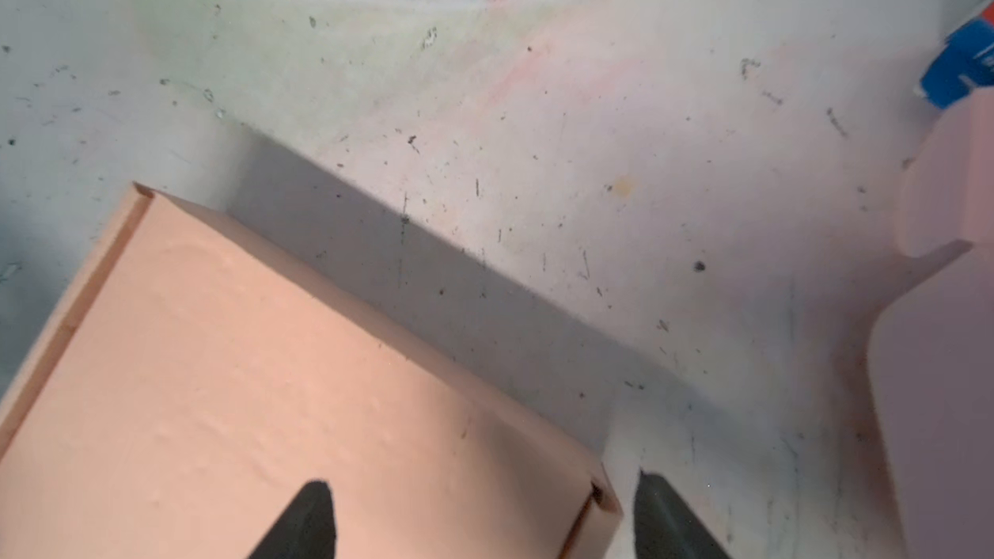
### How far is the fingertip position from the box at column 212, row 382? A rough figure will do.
I'd put it at 3 in.

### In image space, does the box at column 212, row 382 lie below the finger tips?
No.

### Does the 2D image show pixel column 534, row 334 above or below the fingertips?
In the 2D image, pixel column 534, row 334 is above the fingertips.

